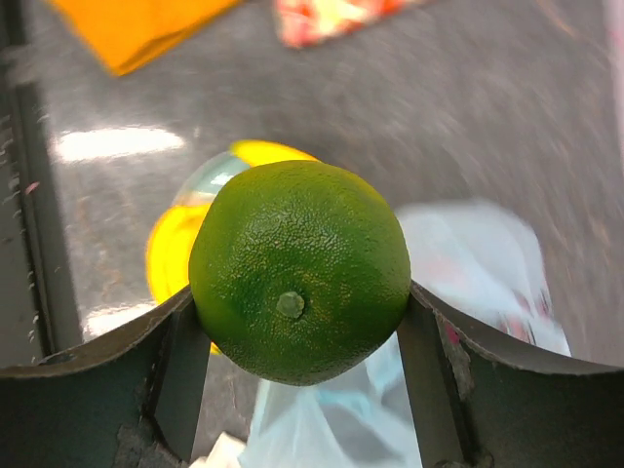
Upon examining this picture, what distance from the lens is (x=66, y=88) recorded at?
0.373 metres

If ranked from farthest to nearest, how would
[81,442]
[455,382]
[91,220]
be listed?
[91,220] → [455,382] → [81,442]

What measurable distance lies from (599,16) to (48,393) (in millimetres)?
694

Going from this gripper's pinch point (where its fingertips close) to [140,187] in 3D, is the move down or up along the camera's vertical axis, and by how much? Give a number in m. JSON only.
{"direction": "up", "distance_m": 0.069}

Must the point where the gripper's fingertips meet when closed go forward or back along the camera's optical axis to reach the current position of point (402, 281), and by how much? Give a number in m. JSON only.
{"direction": "back", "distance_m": 0.030}

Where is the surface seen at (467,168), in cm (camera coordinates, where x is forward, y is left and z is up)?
(46.8, -19.4, 8.2)

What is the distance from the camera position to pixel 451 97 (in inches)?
18.17

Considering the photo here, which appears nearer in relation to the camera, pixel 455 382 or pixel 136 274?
pixel 455 382

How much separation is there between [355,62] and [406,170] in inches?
5.36

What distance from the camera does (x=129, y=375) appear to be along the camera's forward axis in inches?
3.00

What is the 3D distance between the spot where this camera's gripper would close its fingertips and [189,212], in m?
0.235

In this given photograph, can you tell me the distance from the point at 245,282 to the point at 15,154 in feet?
1.264

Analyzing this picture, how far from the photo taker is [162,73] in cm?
39.1

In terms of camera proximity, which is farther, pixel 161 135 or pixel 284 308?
pixel 161 135

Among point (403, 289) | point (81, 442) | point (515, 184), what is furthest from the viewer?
point (515, 184)

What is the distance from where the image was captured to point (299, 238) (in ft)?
0.337

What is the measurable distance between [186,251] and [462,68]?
1.279 ft

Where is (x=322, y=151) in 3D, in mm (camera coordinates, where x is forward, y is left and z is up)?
(428, -13, 93)

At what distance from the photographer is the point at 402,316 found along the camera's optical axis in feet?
0.407

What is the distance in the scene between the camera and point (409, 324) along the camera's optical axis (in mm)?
126

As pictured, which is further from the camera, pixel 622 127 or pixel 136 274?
pixel 622 127

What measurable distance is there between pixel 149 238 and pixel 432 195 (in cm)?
32.3

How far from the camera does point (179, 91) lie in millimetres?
395

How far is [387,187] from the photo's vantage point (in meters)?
0.446

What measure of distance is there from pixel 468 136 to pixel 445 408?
1.438ft

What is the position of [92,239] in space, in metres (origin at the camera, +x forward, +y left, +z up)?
(0.380, 0.219, -0.004)

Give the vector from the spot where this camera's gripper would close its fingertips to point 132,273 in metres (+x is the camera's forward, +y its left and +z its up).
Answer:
(0.239, 0.180, -0.019)
